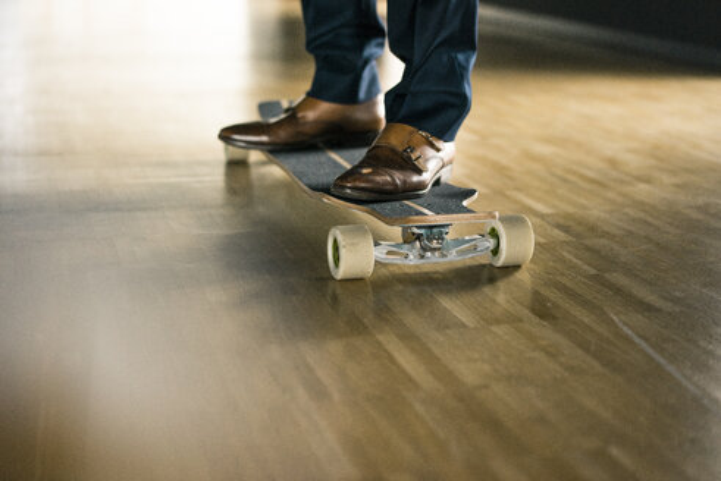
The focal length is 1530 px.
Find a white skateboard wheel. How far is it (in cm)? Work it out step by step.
Position in the image: (350, 252)
Edges: (348, 226), (353, 277)
Size in the image = sqrt((353 - 348)**2 + (277 - 226)**2) = 51 px
Physical size ~ 6.8 cm
Distance from the camera = focal length * physical size / size in the image = 1530 * 6.8 / 51 = 204.0 cm
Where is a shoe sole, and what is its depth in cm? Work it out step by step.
Position in the image: (309, 144)
Edges: (223, 142), (378, 135)
Size in the image = sqrt((378 - 223)**2 + (142 - 135)**2) = 155 px
Physical size ~ 24.5 cm
Distance from the camera = focal length * physical size / size in the image = 1530 * 24.5 / 155 = 241.8 cm
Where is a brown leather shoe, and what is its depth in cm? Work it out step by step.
Position in the image: (310, 126)
Edges: (218, 137), (382, 116)
Size in the image = sqrt((382 - 218)**2 + (137 - 116)**2) = 165 px
Physical size ~ 26.1 cm
Distance from the camera = focal length * physical size / size in the image = 1530 * 26.1 / 165 = 242.0 cm
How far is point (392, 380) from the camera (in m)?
1.759
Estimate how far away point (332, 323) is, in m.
1.897
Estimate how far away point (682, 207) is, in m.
2.436
